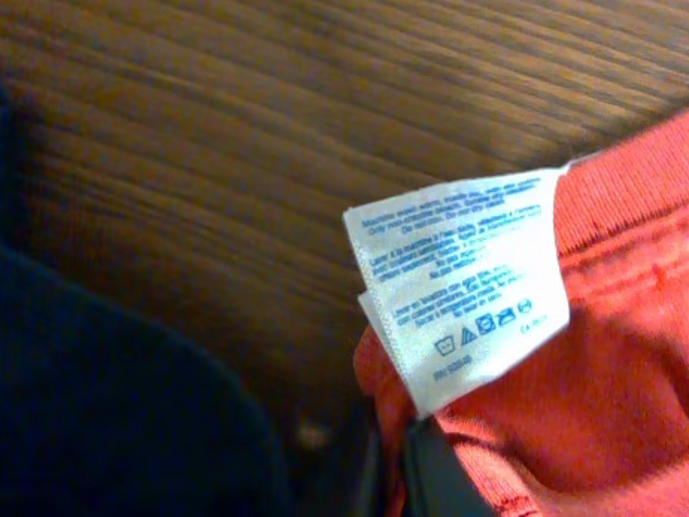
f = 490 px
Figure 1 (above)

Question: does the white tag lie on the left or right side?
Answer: right

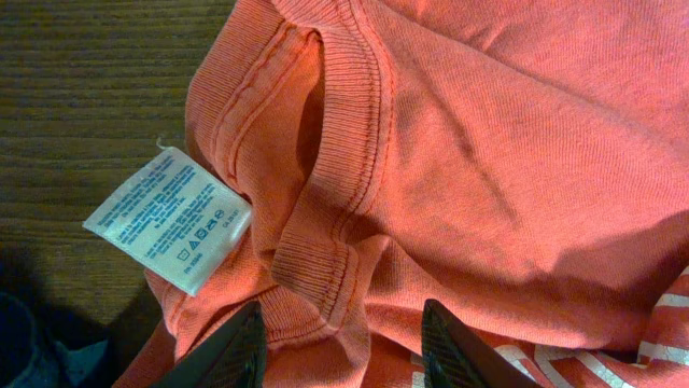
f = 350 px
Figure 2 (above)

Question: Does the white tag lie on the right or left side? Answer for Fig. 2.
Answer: left

